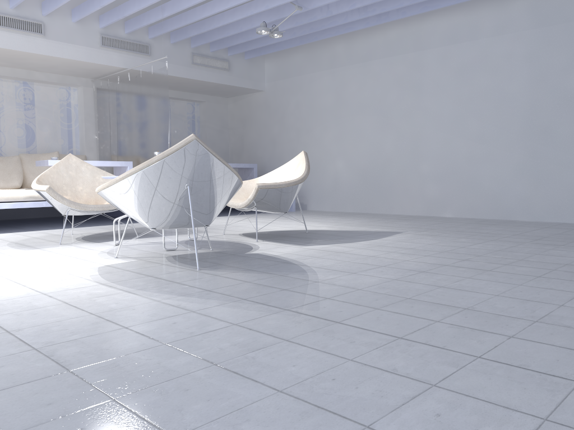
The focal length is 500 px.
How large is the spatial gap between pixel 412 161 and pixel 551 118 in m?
1.74

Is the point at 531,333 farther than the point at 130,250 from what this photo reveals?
No

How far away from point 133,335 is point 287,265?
139 cm

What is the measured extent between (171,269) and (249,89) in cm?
605

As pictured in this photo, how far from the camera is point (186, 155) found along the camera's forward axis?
275 cm

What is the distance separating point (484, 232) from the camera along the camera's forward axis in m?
4.53

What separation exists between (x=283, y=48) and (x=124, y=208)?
17.3ft

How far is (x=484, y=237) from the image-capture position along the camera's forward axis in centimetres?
415

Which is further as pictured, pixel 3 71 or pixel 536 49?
pixel 3 71

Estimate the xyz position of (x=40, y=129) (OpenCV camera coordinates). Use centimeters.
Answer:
(-349, -121, 703)

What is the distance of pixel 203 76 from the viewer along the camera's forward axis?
754cm

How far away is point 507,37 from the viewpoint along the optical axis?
223 inches

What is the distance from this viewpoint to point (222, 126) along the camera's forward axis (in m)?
9.10

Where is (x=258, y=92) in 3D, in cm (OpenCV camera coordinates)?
(-50, -212, 858)

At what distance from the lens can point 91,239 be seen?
428 centimetres

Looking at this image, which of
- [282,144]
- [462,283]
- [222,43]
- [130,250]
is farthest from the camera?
[282,144]

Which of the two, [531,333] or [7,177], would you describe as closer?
[531,333]

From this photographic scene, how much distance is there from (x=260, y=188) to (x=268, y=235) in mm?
690

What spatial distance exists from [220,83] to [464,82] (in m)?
3.68

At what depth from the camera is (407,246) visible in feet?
12.0

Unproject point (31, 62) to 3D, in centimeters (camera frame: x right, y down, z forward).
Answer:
(-323, -193, 630)

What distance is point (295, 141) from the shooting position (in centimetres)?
805

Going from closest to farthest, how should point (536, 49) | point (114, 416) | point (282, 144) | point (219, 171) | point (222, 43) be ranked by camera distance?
point (114, 416) < point (219, 171) < point (536, 49) < point (222, 43) < point (282, 144)
